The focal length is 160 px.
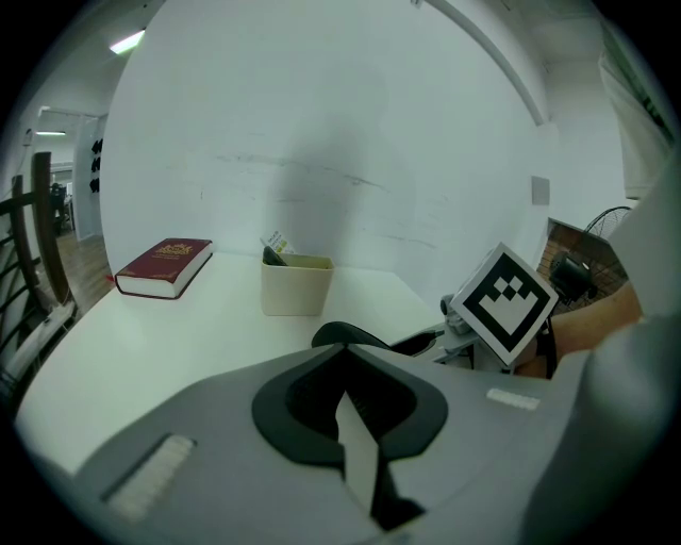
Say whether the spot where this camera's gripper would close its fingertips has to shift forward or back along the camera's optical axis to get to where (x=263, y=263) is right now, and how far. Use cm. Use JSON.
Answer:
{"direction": "forward", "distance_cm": 11.3}

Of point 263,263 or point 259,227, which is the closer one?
point 263,263

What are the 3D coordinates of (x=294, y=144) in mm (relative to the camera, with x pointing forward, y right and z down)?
(363, -129, -345)

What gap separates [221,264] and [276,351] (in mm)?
307

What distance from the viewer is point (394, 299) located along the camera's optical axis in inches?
16.94

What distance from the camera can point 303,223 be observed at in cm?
46.4

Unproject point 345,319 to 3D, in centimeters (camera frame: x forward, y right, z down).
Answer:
(31.4, 0.7, 10.0)

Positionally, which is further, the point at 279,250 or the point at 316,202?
the point at 316,202

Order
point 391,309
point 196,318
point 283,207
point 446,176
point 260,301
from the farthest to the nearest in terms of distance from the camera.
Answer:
point 446,176, point 283,207, point 391,309, point 260,301, point 196,318

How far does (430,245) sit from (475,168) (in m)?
0.42

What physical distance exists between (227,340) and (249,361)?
2.06 inches

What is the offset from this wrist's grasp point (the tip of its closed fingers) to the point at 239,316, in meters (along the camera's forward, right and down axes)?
(0.138, -0.186, 0.028)

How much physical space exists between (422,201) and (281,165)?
48.4 centimetres

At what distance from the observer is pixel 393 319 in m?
0.35

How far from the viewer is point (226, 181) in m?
0.36

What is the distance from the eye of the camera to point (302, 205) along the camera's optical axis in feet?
1.45

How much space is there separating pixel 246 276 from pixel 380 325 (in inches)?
13.10

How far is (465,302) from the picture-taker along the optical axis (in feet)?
0.33

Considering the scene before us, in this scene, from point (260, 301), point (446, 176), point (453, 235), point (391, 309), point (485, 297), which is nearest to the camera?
point (485, 297)

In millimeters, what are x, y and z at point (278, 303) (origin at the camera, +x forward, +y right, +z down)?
(263, -109, 58)

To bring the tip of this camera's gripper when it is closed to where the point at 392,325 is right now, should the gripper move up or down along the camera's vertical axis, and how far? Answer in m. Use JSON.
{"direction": "down", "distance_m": 0.066}

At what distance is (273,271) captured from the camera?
0.758 ft

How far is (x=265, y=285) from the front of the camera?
0.24 m

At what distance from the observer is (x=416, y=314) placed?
38.8cm

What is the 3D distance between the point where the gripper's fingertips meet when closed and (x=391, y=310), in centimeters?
29.6

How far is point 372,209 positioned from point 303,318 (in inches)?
15.49

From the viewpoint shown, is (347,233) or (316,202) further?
(347,233)
